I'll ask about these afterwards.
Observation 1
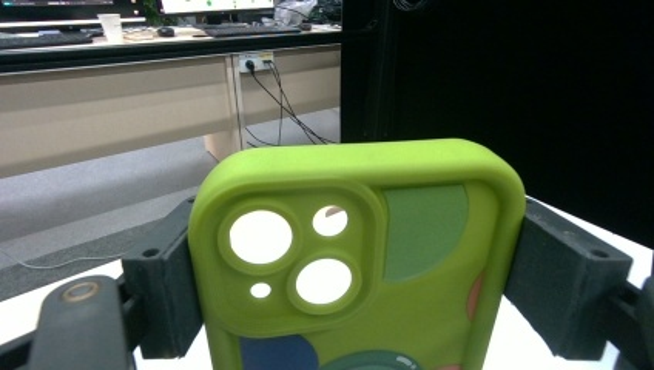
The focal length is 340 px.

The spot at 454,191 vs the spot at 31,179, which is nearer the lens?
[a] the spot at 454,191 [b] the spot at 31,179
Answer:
[a] the spot at 454,191
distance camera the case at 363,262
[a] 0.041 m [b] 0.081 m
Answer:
[b] 0.081 m
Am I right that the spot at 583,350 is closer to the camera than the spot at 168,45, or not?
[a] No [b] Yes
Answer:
[b] Yes
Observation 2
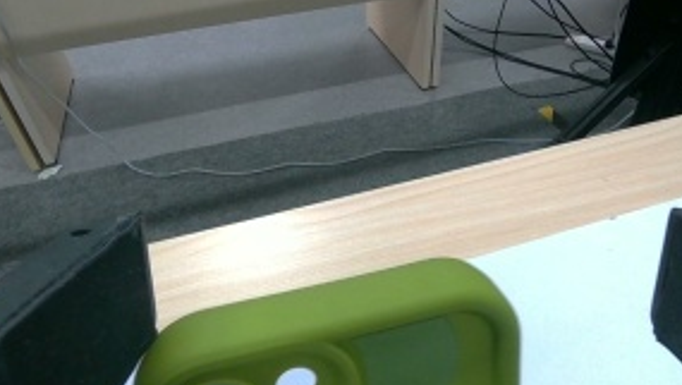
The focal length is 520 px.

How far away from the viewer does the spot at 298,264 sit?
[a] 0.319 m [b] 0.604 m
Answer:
[a] 0.319 m
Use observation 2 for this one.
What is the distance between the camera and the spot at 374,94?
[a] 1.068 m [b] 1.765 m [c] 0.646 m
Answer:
[b] 1.765 m
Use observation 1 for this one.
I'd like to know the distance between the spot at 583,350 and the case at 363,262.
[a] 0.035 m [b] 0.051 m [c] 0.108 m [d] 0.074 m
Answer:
[b] 0.051 m
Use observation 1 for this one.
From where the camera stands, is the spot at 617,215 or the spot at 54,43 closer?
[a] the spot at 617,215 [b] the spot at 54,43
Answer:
[a] the spot at 617,215
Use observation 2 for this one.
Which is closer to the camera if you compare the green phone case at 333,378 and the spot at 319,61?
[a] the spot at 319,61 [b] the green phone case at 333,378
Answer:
[b] the green phone case at 333,378
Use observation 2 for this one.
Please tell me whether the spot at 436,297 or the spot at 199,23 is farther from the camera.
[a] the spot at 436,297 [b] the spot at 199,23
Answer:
[b] the spot at 199,23
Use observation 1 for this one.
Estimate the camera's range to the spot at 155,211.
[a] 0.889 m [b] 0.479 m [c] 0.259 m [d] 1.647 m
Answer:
[d] 1.647 m
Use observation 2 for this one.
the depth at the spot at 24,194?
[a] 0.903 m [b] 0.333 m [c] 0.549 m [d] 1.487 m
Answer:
[d] 1.487 m
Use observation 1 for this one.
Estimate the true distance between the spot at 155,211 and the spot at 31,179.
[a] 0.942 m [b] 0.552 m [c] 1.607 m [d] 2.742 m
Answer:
[a] 0.942 m
